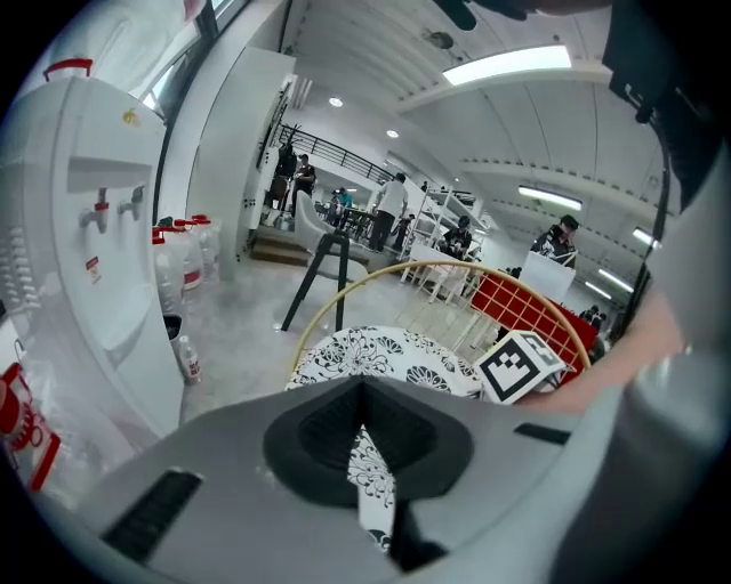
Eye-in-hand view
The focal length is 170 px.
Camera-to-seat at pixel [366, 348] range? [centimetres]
around 36.3 cm
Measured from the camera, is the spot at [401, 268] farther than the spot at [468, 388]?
yep
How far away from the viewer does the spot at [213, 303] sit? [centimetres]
around 91.7 cm
